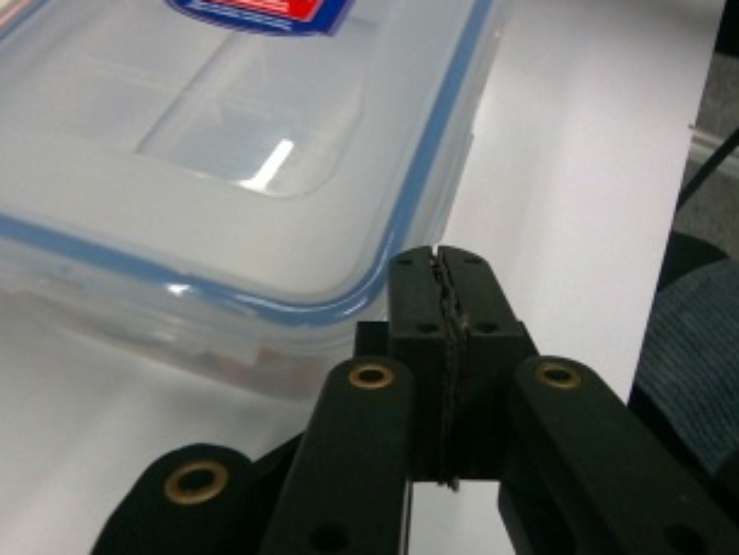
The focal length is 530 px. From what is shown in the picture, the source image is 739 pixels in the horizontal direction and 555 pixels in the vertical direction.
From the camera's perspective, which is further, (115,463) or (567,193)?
(567,193)

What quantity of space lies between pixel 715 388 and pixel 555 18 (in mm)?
188

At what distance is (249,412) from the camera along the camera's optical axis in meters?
0.150

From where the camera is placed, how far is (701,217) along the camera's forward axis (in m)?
0.950

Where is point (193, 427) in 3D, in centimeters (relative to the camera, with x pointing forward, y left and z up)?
(14.7, 4.9, -4.1)

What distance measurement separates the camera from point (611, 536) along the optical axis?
4.8cm

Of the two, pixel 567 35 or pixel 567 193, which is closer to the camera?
pixel 567 193

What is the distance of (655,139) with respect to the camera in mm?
216

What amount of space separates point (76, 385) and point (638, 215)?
0.197m

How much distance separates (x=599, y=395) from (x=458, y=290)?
0.031 m

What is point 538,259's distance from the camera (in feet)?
0.592

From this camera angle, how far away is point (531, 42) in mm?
249

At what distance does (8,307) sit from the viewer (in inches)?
6.50

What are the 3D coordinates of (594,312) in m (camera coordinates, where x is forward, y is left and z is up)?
(0.171, -0.074, -0.012)

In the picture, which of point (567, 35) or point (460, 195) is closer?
point (460, 195)

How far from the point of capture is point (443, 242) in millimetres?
183

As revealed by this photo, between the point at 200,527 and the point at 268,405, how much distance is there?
0.102m

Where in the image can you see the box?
[173,139]
